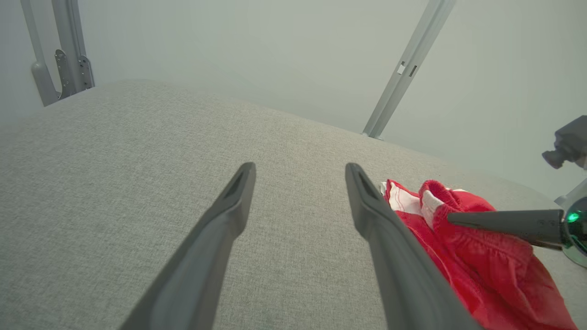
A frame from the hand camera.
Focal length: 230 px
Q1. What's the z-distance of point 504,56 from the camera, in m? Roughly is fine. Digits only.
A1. 0.65

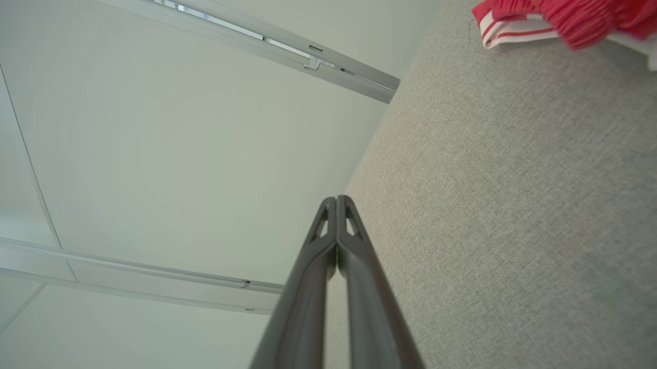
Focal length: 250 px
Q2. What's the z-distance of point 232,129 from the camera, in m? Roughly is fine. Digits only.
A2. 0.74

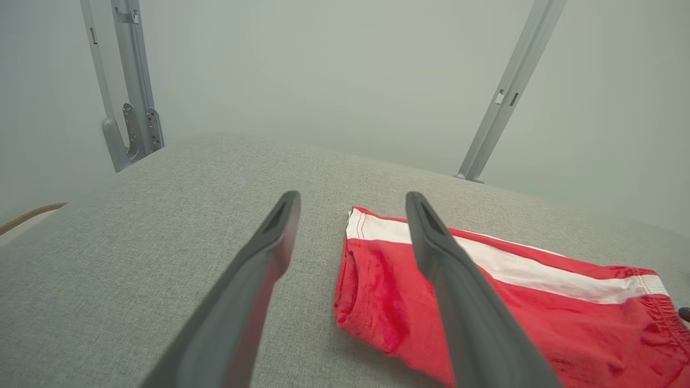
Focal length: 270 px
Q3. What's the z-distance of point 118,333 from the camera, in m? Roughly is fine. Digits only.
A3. 0.18

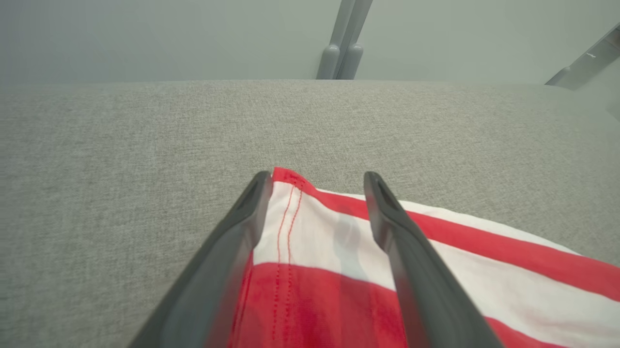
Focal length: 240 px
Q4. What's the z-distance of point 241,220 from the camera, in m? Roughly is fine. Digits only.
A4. 0.08

